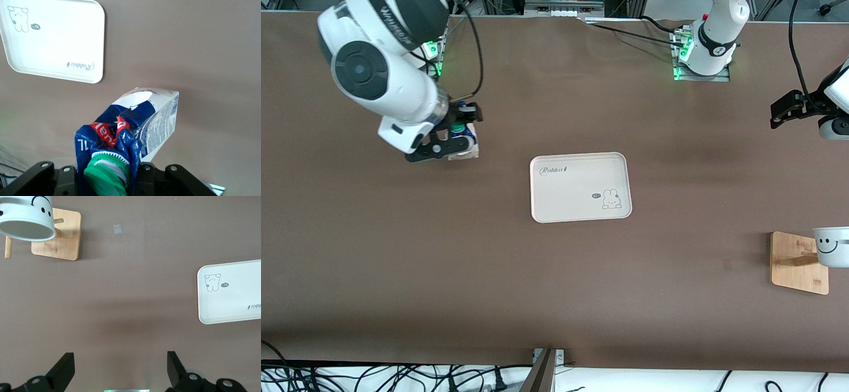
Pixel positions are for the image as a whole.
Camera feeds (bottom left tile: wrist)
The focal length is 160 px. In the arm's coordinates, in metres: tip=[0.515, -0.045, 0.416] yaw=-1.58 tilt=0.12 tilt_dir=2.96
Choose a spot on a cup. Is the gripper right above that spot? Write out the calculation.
Cup: pixel (26, 219)
Spot straight below the gripper: (131, 288)
Error right in the picture: about -0.162 m
Error up in the picture: about 0.169 m
Picture right, in the arm's axes = (cos(yaw), sin(yaw)) = (cos(-1.58), sin(-1.58)) = (-0.009, -1.000)
Picture up, in the arm's axes = (-sin(yaw), cos(yaw)) = (1.000, -0.009)
Move = error right * picture right + error up * picture up = -0.162 * (-0.009, -1.000) + 0.169 * (1.000, -0.009) = (0.170, 0.160) m
New position = tip + move = (0.515, -0.045) + (0.170, 0.160) = (0.685, 0.115) m
Distance to move = sqrt(0.170^2 + 0.160^2) = 0.233 m
Lined up (within 0.02 m)? 0.233 >= 0.02, so no
